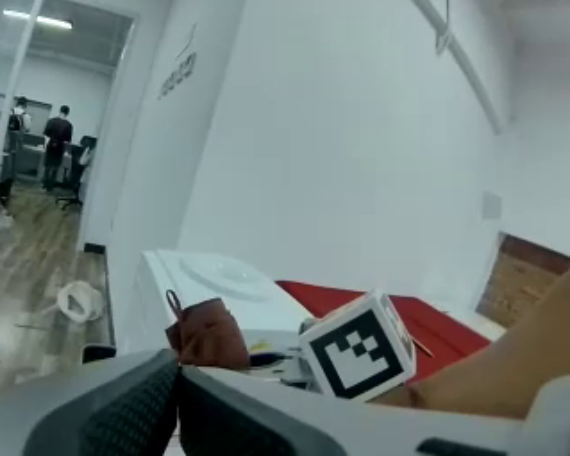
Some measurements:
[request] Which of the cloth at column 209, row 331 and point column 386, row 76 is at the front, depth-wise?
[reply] Looks like the cloth at column 209, row 331.
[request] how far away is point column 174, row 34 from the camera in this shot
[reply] Its depth is about 142.6 centimeters.
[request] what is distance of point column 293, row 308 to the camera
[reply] Maybe 47.1 centimeters.
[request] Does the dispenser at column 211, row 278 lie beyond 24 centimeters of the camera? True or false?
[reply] True
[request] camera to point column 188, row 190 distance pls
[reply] That's 70.7 centimeters.
